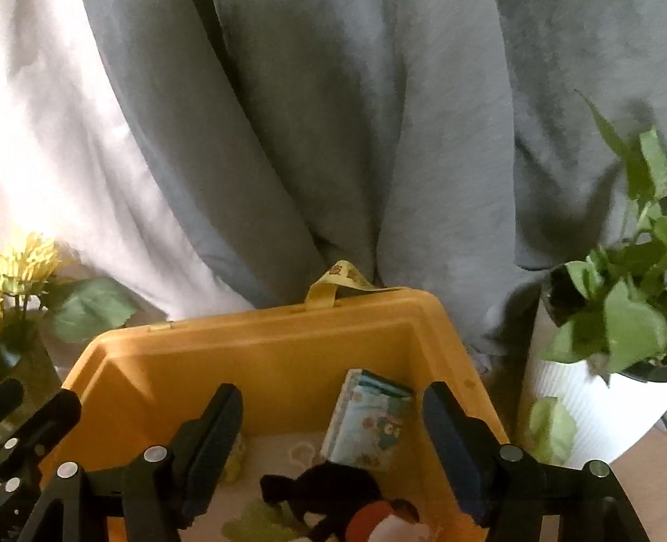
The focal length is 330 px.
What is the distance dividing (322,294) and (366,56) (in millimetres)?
194

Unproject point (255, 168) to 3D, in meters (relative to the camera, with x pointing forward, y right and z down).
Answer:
(0.223, -0.055, -0.073)

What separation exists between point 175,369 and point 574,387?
0.287 m

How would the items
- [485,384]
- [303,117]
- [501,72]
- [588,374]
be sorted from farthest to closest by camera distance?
[485,384]
[303,117]
[501,72]
[588,374]

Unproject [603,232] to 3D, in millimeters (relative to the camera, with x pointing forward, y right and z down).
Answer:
(238, 260, -44)

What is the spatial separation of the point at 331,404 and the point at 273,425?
0.061 meters

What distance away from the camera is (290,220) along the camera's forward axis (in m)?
0.257

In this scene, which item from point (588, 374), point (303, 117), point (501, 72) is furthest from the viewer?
point (303, 117)

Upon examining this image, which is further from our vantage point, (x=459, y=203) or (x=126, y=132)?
(x=126, y=132)

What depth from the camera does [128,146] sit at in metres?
0.276

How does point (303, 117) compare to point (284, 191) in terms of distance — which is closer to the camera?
point (303, 117)

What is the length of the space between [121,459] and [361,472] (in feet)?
0.671

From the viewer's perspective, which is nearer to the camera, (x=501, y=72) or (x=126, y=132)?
(x=501, y=72)

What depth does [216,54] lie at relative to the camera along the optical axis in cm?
18.4

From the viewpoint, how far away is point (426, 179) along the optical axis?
0.663 ft

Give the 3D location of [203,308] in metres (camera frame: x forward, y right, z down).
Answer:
(0.332, -0.139, 0.039)

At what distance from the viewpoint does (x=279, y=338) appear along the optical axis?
230 millimetres

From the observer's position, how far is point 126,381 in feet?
0.795

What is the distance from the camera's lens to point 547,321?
17.6 cm

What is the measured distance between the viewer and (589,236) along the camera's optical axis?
0.818 feet

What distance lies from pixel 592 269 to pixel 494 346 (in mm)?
164

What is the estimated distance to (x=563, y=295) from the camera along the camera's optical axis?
0.590 feet

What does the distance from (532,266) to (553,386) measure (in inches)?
7.65
